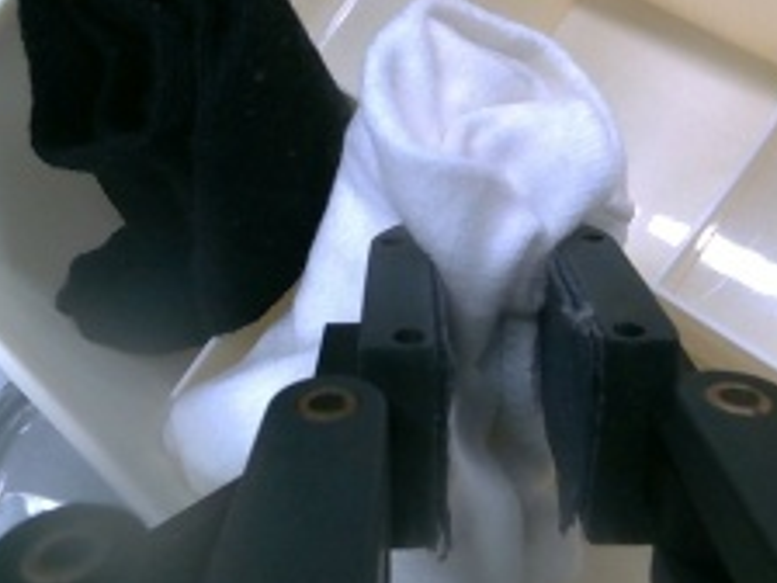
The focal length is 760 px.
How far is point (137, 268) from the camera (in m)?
0.140
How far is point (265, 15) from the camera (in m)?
0.114
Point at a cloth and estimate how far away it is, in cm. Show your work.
Position in the image: (192, 109)
Edges: (33, 128), (331, 78)
Apparent size = √((331 - 33)² + (128 - 78)²) = 302 px
True size ≈ 4.9 cm
Depth = focal length × true size / apparent size = 760 × 4.9 / 302 = 12.3 cm
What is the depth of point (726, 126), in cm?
16.5
